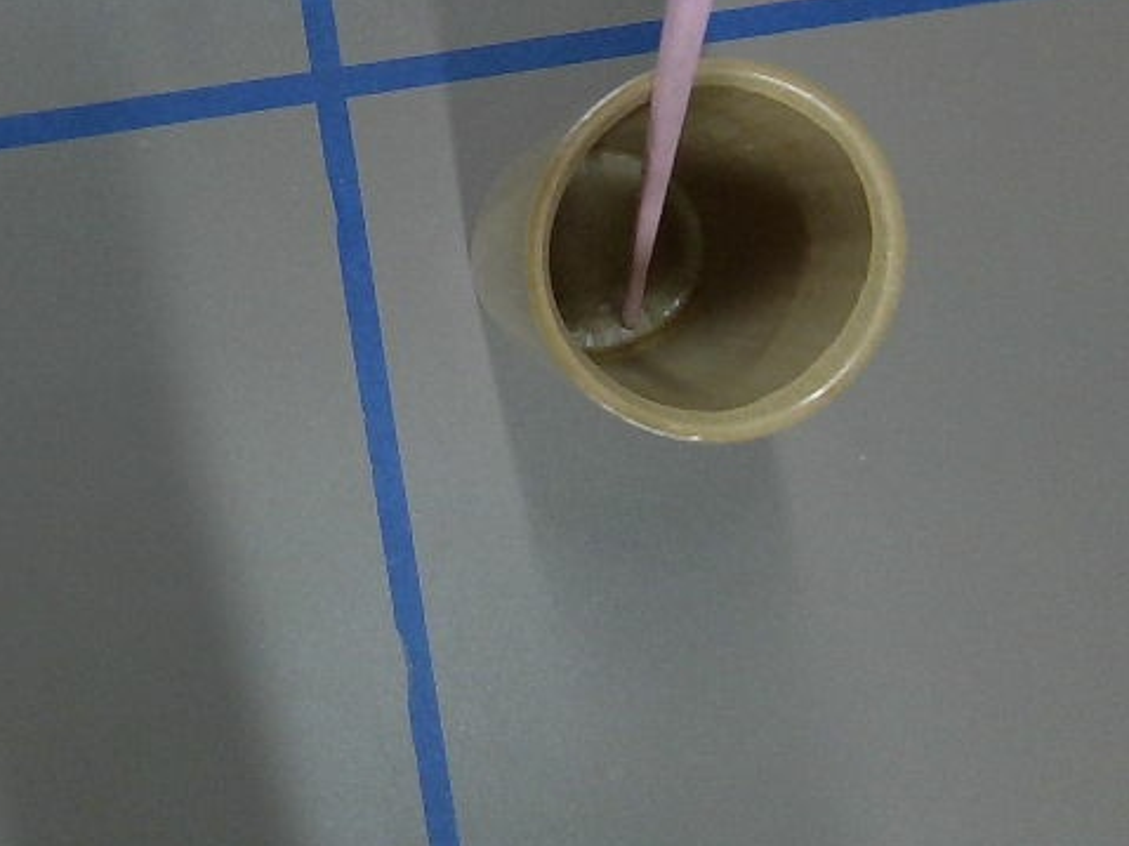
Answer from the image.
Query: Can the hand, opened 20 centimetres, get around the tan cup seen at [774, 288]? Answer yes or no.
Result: Yes
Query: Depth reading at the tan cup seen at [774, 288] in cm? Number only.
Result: 28.7
